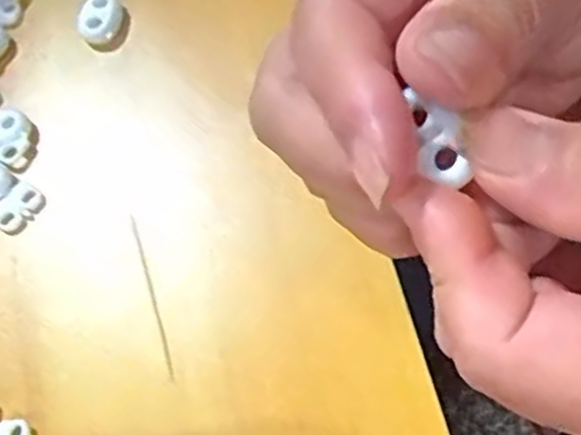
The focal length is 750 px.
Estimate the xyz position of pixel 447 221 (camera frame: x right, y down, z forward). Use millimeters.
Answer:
(29, 1, 133)

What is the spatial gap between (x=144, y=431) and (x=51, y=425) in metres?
0.03

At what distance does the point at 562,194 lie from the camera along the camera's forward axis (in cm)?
13.0

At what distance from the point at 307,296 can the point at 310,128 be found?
106mm

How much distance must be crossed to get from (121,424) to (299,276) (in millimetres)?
71

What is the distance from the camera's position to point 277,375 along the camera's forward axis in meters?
0.24

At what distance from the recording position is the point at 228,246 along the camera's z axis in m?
0.26

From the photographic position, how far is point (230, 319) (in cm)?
25.0

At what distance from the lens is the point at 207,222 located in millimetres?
269

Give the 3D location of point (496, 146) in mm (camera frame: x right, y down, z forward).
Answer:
(38, -13, 134)

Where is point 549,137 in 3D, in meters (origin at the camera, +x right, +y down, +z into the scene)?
(0.048, -0.015, 0.134)

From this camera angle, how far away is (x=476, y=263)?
13.0 centimetres

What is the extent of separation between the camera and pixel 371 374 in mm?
230

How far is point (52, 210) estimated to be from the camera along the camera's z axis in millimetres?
280

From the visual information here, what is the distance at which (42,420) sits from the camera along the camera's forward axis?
0.806 ft
